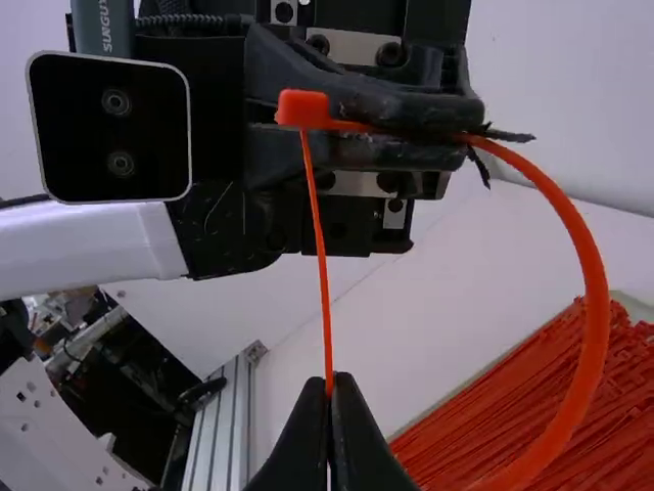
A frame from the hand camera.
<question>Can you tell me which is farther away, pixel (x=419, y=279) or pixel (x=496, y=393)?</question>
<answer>pixel (x=419, y=279)</answer>
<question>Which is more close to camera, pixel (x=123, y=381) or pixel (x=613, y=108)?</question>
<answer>pixel (x=613, y=108)</answer>
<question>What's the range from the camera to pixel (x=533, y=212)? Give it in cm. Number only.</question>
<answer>68.7</answer>
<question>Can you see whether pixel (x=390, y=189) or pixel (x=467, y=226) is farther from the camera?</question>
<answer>pixel (x=467, y=226)</answer>
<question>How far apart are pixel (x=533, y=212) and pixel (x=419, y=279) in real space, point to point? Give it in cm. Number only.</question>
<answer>22.8</answer>
